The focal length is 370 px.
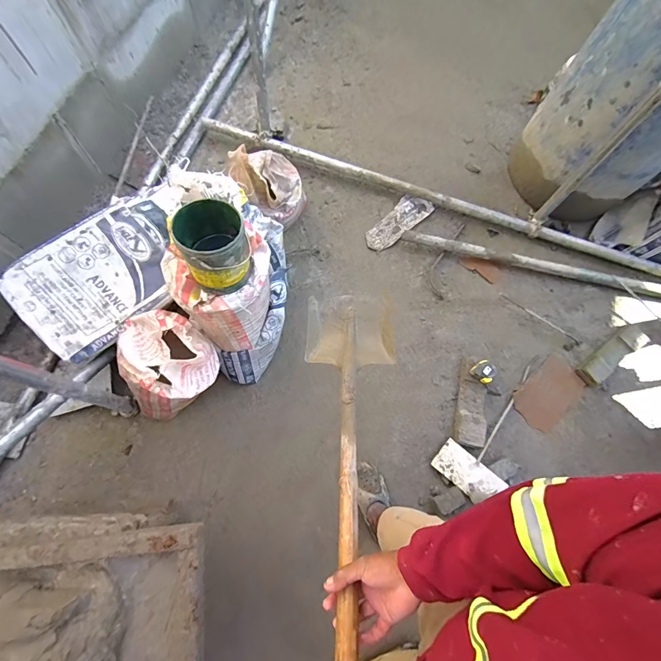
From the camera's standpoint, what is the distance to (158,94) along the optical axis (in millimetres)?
1761

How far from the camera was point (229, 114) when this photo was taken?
1825 millimetres

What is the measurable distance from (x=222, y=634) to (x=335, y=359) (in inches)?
39.25

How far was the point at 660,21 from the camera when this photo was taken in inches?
42.58

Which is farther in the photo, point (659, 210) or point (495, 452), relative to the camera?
point (659, 210)

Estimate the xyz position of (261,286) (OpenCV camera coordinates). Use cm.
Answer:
(-20.2, -13.0, 107.5)

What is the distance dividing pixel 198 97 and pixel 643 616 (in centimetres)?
221.1

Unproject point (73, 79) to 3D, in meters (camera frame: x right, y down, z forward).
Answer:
(-0.944, -0.920, 1.343)

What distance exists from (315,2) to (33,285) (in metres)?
2.183

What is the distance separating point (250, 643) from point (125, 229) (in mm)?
1443

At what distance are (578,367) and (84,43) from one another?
2287 millimetres

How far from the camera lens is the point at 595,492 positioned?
29.1 centimetres

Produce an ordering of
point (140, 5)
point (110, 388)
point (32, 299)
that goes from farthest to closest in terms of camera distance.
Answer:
1. point (140, 5)
2. point (110, 388)
3. point (32, 299)

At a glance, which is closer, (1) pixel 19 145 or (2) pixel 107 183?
(1) pixel 19 145

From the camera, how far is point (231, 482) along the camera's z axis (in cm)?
132.7

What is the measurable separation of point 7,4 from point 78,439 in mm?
1363

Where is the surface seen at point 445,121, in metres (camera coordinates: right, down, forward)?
(0.597, -1.089, 1.908)

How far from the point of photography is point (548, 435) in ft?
4.702

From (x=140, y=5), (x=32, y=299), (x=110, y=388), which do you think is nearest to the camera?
(x=32, y=299)

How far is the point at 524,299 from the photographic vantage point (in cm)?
159.5

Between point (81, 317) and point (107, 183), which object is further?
point (107, 183)

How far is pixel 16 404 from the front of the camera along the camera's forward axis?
1303 millimetres

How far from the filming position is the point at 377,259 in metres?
1.614
